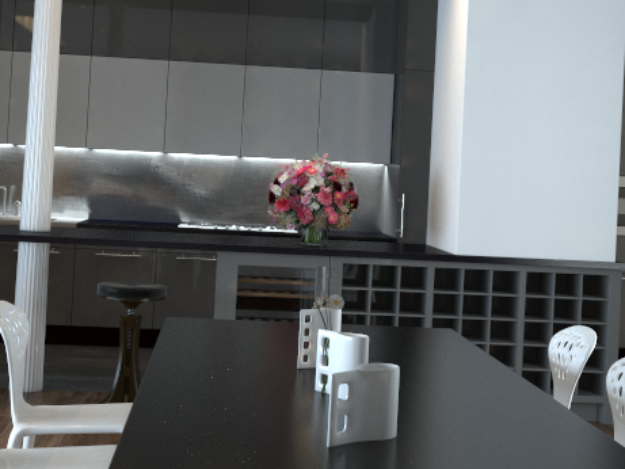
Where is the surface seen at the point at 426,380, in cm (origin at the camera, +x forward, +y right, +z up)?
(375, 35, -45)

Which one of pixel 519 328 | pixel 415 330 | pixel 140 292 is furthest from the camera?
pixel 519 328

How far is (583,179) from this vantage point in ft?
22.6

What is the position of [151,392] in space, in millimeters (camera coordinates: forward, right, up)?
(3325, -439, -428)

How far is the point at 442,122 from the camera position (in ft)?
24.4

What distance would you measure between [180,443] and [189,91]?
22.4ft

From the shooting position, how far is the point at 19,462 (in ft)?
12.1

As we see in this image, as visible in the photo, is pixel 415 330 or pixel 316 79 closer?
pixel 415 330

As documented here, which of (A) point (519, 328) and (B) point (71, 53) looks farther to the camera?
(B) point (71, 53)

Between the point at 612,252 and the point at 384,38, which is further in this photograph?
the point at 384,38

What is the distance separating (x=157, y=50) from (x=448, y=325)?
3.51 meters

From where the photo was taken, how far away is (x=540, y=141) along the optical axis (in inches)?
270

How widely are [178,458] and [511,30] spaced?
4.76m

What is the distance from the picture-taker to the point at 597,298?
6983 millimetres

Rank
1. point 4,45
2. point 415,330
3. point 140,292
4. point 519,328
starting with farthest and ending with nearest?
point 4,45
point 519,328
point 140,292
point 415,330

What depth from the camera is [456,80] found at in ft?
23.1

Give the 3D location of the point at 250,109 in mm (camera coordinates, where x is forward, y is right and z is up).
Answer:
(9389, -489, 985)

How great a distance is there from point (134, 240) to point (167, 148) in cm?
274

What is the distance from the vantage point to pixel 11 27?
922 centimetres

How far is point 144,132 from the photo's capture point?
934cm

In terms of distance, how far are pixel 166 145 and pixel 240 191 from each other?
2.57 feet

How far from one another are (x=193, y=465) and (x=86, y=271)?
6.57 m

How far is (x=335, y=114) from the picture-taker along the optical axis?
31.0 feet
